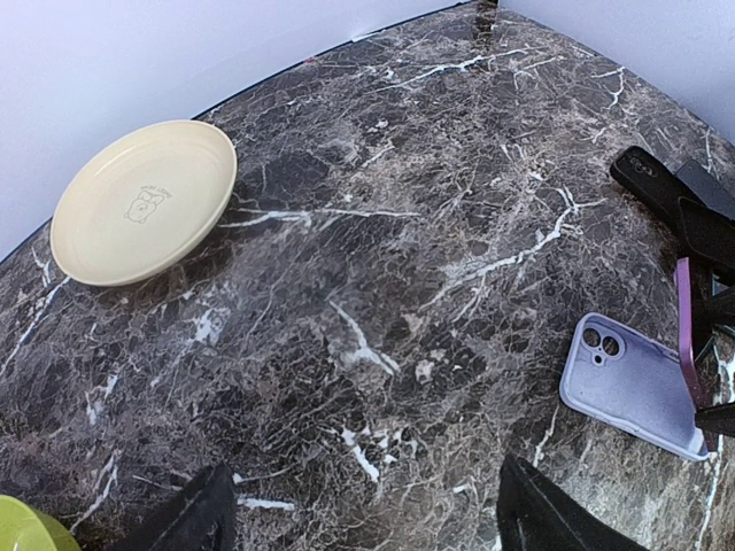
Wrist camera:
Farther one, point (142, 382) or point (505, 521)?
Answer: point (142, 382)
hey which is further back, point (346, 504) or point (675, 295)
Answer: point (675, 295)
